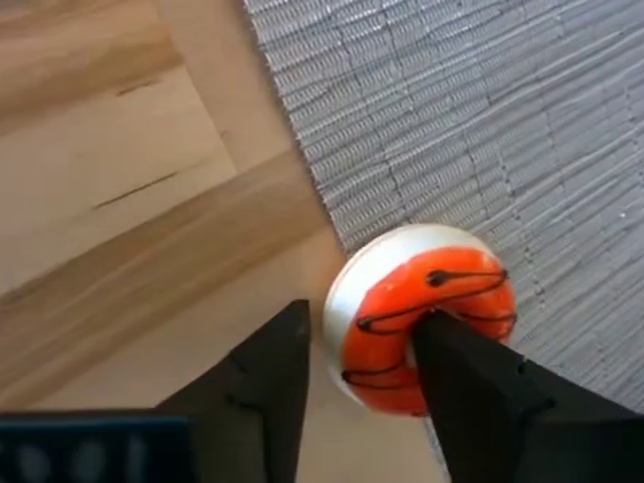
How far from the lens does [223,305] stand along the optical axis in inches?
4.14

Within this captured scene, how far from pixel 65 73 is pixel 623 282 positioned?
0.184m

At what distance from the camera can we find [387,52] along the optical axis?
111mm

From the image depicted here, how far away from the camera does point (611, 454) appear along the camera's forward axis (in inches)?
1.78

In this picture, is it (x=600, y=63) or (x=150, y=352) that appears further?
(x=600, y=63)

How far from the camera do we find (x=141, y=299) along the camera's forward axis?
98 mm

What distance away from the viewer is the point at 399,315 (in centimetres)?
10.2

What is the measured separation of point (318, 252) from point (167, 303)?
39 millimetres

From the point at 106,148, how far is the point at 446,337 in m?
0.080

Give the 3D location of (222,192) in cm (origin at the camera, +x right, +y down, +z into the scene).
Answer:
(-2.3, -1.1, 10.1)

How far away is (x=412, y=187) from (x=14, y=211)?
0.093 m

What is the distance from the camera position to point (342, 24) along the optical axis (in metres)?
0.105

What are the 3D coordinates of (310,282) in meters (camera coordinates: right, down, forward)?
(-0.003, 0.011, 0.113)

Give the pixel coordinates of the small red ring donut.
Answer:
(397, 293)

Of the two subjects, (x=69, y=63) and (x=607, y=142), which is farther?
(x=607, y=142)

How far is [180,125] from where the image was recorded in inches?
3.76

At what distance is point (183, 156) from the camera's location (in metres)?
0.097
